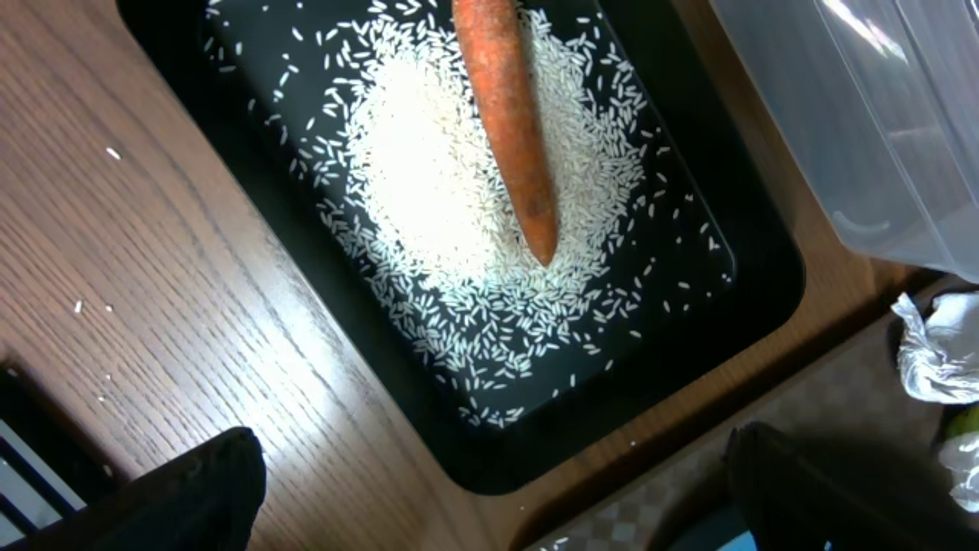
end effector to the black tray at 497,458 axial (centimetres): 11.4
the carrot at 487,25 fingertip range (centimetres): 17.5
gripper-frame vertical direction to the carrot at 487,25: up
